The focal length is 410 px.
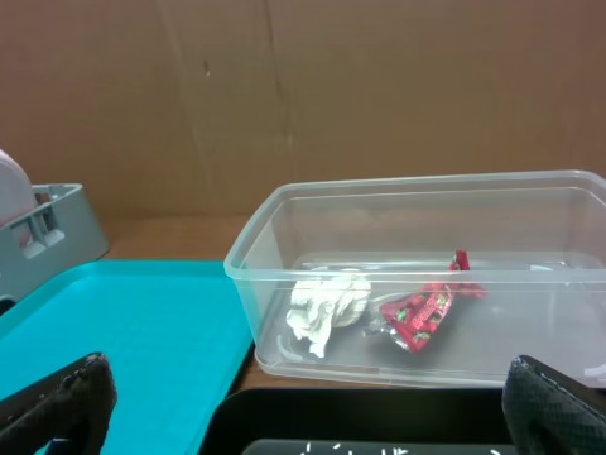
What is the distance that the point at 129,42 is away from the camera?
1.911ft

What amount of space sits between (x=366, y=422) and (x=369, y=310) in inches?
2.96

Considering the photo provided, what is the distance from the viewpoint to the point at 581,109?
513 millimetres

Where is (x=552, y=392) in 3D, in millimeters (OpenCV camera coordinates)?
(47, 31, 77)

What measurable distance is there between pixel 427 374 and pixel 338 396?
87mm

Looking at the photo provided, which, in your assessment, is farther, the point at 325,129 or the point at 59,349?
the point at 325,129

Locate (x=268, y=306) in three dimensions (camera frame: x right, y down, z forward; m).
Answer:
(-0.027, 0.061, 0.316)

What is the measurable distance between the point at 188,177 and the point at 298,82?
23.9 centimetres

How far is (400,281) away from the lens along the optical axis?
0.27m

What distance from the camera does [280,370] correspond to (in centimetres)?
34.4

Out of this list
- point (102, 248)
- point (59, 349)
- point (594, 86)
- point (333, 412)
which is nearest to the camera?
point (333, 412)

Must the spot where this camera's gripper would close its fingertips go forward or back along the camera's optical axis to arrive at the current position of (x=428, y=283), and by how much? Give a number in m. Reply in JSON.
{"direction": "forward", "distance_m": 0.171}

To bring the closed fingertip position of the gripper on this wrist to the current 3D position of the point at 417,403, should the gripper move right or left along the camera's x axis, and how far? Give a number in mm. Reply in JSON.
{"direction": "right", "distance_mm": 73}

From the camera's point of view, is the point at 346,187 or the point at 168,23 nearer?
the point at 346,187

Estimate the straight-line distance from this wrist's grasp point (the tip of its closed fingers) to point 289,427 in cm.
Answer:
21.7

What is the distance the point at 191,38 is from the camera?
0.56m

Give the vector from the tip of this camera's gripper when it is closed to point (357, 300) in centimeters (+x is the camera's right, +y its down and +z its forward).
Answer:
(3.9, 1.8, 19.9)

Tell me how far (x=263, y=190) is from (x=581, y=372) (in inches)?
18.60

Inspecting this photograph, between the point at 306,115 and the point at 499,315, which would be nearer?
the point at 499,315

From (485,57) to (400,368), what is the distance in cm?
40.1

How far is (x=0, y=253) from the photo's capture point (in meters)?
0.46

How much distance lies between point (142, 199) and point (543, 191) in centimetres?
59.8

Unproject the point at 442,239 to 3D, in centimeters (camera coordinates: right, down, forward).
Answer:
(15.3, 1.3, 44.8)

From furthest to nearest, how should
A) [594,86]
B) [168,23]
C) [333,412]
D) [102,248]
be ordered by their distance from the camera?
[102,248] → [168,23] → [594,86] → [333,412]

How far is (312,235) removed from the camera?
477mm

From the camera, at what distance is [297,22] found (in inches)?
20.76

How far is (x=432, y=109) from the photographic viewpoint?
21.49 inches
